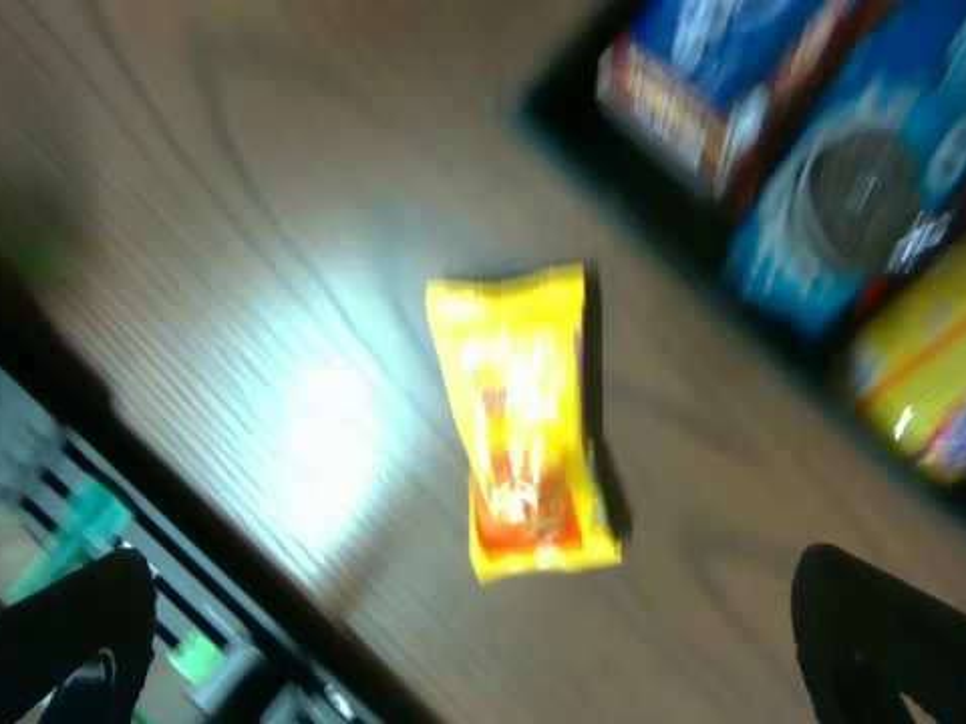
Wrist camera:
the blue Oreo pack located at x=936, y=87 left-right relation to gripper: right
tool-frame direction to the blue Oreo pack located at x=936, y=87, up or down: up
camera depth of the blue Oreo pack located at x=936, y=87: 18.2 centimeters
